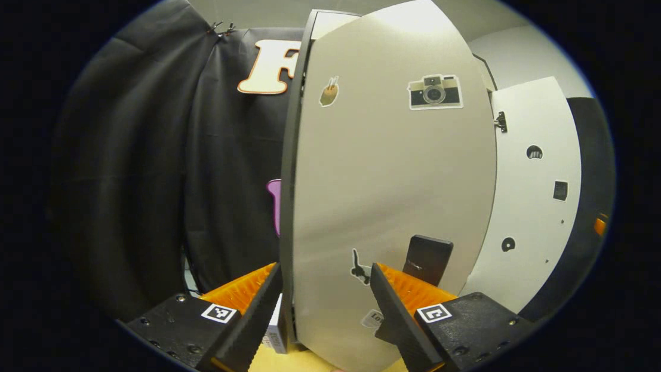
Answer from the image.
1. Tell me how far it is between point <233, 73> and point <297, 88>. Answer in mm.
514 millimetres
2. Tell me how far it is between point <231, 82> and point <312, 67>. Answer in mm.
487 millimetres
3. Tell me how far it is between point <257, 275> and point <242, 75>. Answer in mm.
743 millimetres
